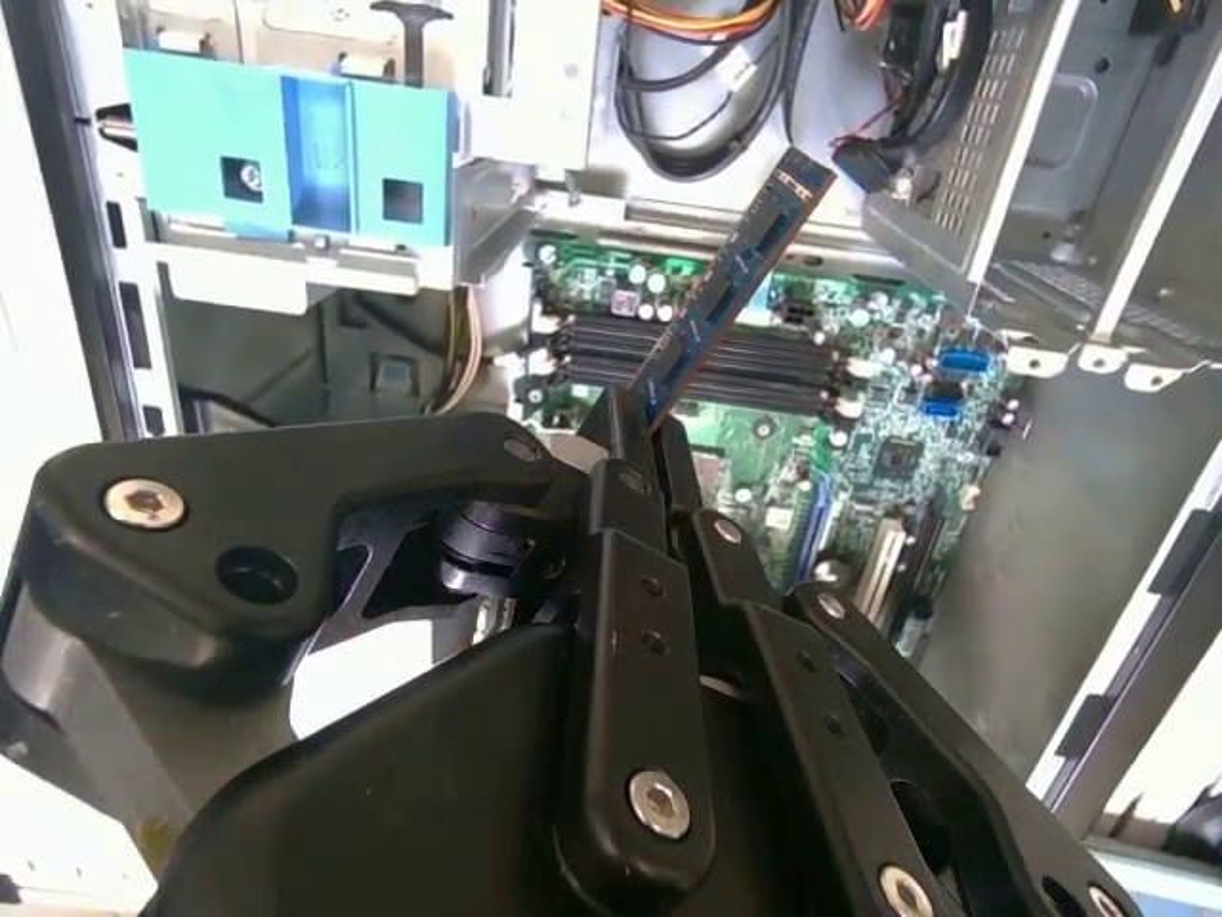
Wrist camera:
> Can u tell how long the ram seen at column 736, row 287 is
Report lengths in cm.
The longest measurement of the ram seen at column 736, row 287 is around 5.6 centimetres.
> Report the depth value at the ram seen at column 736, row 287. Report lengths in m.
From the viewpoint of this photo, the ram seen at column 736, row 287 is 0.142 metres away.
